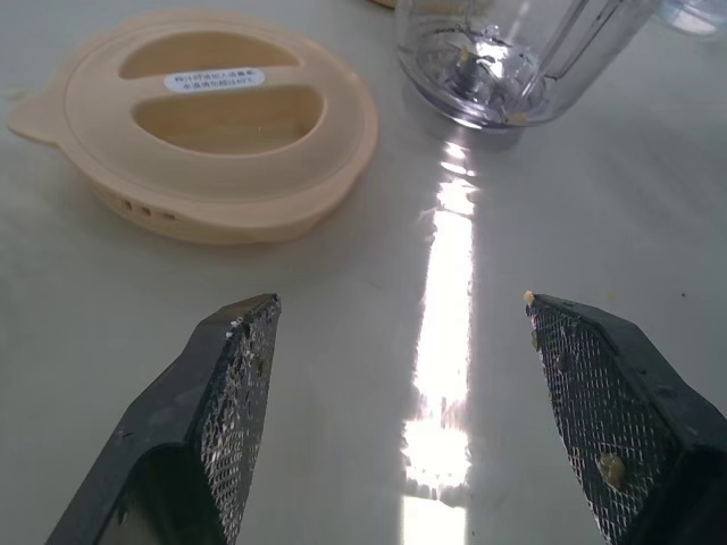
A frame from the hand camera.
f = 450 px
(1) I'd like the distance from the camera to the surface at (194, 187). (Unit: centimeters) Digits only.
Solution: 15.3
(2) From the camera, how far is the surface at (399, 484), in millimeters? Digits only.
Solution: 133
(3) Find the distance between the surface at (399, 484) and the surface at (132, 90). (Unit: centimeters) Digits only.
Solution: 16.8
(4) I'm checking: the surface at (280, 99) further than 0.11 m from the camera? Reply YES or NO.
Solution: YES
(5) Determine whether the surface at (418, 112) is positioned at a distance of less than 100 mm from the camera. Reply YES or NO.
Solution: NO
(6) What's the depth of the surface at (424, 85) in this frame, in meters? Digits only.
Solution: 0.238
